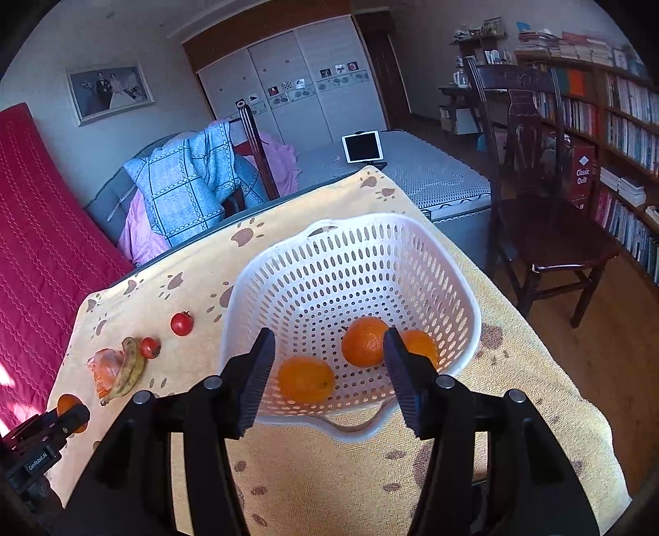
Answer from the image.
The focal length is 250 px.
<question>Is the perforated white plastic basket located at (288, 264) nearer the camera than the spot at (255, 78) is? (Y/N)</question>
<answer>Y.</answer>
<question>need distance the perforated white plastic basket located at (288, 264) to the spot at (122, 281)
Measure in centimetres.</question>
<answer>50</answer>
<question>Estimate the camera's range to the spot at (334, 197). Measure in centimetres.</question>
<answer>42</answer>
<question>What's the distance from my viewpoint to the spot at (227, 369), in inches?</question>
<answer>3</answer>
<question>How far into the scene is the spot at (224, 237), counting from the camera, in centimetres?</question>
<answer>43</answer>
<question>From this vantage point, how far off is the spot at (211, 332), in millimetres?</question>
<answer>278</answer>
